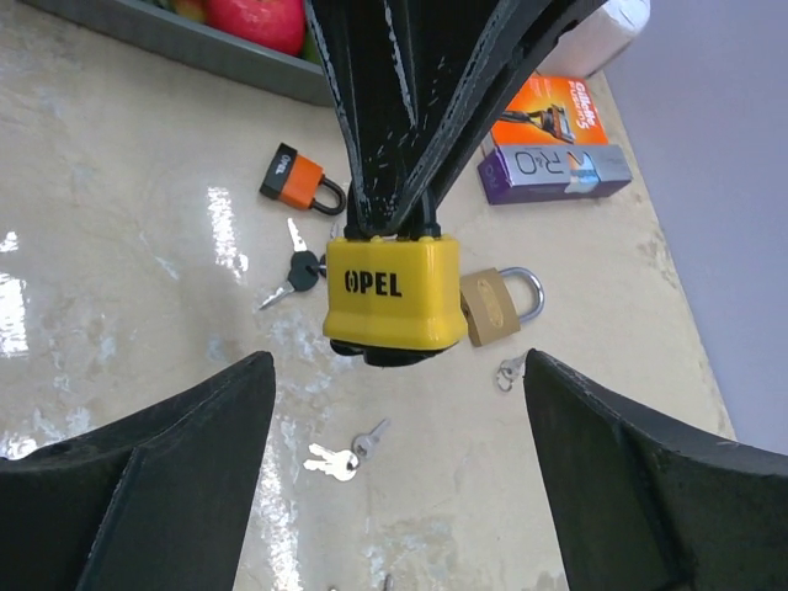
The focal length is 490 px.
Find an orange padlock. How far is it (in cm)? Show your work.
Location: (293, 177)
Endpoints: (297, 208), (317, 166)
Span in the image = √((317 - 297)² + (208 - 166)²) = 47 px
Real span ≈ 4.1 cm
Depth = focal length × real span / span in the image = 490 × 4.1 / 47 = 42.7 cm
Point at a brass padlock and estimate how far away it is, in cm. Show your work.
Location: (485, 298)
Endpoints: (493, 269), (512, 332)
Span in the image = √((512 - 493)² + (332 - 269)²) = 66 px
Real span ≈ 6.4 cm
Depth = focal length × real span / span in the image = 490 × 6.4 / 66 = 47.5 cm
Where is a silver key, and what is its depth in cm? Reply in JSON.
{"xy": [340, 464], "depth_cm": 37.3}
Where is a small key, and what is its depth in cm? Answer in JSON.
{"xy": [365, 443], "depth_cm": 38.4}
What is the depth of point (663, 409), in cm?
53.8
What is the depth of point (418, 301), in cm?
14.9
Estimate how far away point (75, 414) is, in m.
0.312
